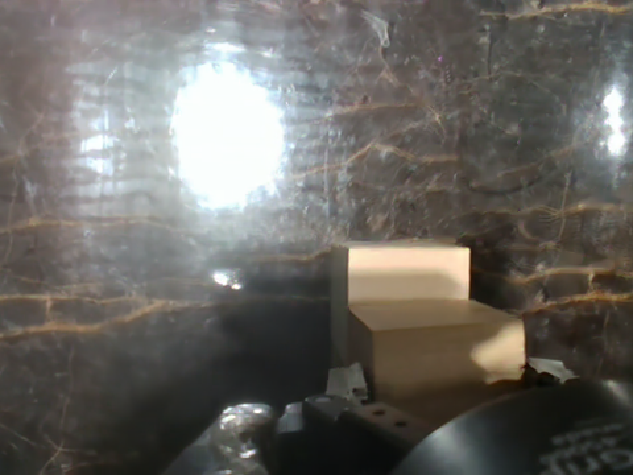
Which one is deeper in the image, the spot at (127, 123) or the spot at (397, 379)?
The spot at (127, 123)
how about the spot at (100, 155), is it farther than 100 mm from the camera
Yep
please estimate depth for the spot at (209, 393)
277 mm
